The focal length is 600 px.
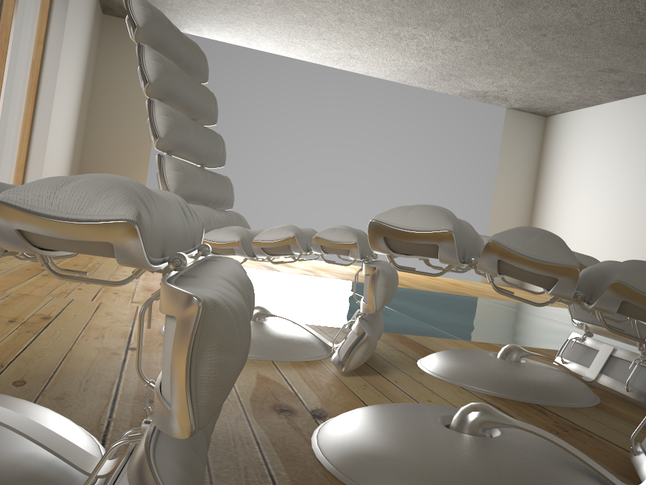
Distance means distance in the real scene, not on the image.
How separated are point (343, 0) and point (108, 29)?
3023 millimetres

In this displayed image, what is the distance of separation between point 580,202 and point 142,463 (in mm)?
7729

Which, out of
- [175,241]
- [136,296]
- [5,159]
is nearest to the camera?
[175,241]

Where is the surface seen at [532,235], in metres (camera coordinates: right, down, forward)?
(0.28, -0.01, 0.80)

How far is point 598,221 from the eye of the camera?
710cm

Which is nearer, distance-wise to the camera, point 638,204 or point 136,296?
point 136,296

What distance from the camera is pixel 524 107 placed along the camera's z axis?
801 cm

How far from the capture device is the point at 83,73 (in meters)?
6.04

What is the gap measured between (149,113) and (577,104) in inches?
278

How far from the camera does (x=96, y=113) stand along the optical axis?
679 cm

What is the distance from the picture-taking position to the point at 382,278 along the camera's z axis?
5.14 ft

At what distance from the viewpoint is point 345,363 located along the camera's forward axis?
1.57 m

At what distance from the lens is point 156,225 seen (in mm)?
591

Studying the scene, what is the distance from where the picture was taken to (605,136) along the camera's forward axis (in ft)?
23.5

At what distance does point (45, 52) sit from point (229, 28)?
2366 mm

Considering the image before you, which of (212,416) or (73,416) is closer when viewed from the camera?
(212,416)

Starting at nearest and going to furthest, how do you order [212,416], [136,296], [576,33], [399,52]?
[212,416] < [136,296] < [576,33] < [399,52]

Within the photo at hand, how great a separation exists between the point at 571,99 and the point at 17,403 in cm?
761

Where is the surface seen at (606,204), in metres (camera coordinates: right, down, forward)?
(3.36, -0.45, 7.02)

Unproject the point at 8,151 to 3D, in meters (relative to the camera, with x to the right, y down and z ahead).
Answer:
(-2.22, -0.64, 4.22)

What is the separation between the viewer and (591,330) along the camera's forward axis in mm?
2023

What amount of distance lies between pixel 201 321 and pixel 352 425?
2.03ft

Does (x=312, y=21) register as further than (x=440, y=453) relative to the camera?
Yes
